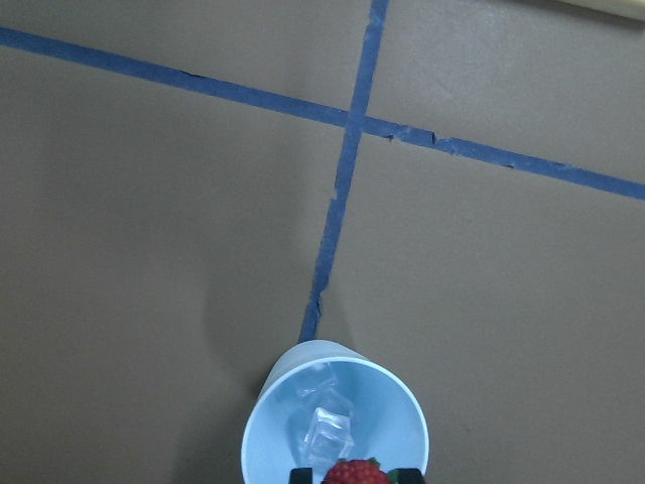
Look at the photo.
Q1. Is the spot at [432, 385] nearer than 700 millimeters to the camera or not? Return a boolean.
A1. True

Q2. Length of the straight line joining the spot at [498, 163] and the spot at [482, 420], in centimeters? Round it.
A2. 16 centimeters.

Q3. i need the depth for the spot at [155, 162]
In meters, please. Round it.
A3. 0.26 meters.

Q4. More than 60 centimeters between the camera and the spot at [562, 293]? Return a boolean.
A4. False

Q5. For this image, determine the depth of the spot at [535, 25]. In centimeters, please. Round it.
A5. 28 centimeters.

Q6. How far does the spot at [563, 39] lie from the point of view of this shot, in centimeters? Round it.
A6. 29 centimeters.

